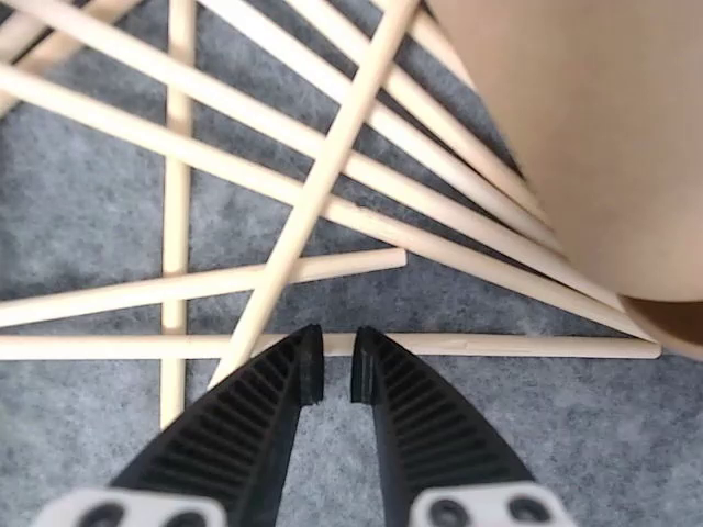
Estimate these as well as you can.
which one closer to camera, the spot at [277, 251] or the spot at [602, 359]?
the spot at [277, 251]

What's the depth of the spot at [419, 323] in this frame?
13 centimeters

Tell me the distance between the camera and the spot at [343, 225].
12 centimeters

Say the depth of the spot at [448, 356].
13 centimeters

What is the direct line distance between the spot at [448, 356] and the spot at [185, 174]?
8 centimeters

